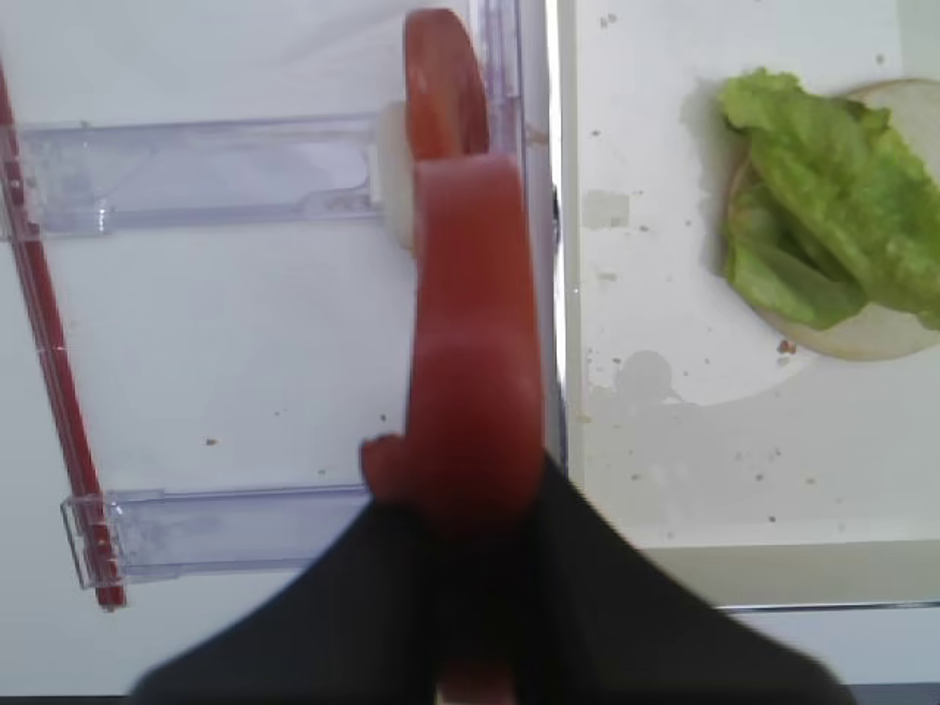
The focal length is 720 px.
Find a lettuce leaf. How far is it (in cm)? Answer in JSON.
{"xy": [857, 197], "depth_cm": 19.9}
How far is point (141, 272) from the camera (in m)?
0.26
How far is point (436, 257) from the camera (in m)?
0.09
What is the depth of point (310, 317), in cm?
25.9
